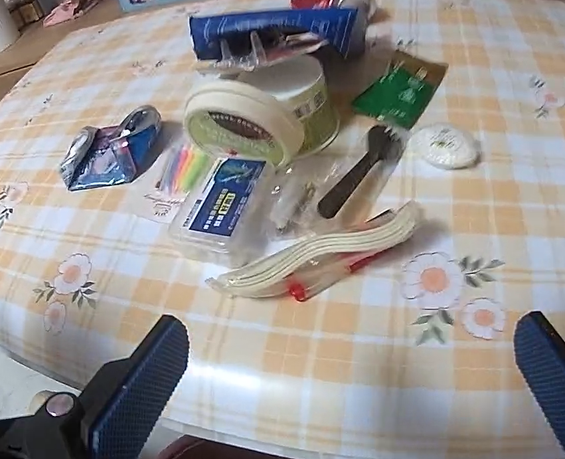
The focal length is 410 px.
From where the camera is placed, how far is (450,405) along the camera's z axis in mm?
188

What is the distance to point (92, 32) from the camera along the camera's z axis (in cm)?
66.7

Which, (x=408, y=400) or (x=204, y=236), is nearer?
(x=408, y=400)

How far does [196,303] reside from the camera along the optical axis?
260 mm

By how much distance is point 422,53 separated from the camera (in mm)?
385

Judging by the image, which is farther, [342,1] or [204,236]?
[342,1]

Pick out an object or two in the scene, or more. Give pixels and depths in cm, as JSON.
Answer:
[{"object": "small white round lid", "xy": [446, 147], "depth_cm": 27.7}, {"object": "blue label", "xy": [224, 204], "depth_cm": 27.0}, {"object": "long blue carton", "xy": [281, 28], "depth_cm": 29.9}, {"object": "black plastic spoon", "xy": [360, 172], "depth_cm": 27.6}, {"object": "red-tipped wrapper", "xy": [321, 255], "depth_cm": 24.6}, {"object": "pale lid", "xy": [259, 115], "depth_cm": 24.8}]

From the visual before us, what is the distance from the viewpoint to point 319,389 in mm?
211

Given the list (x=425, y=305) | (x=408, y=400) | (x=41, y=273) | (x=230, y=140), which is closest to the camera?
(x=408, y=400)

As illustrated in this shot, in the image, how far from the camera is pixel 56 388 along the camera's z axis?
788 mm

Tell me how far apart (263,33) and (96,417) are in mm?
305

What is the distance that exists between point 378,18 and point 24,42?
1.065m

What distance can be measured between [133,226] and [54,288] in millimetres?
86

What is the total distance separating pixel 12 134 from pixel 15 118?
5.3 centimetres

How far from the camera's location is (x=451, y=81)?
346mm

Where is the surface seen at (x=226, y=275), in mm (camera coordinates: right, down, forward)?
(-36, 29, 255)

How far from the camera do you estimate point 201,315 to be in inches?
10.00

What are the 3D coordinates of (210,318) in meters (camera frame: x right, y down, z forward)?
(-0.046, 0.056, 0.252)
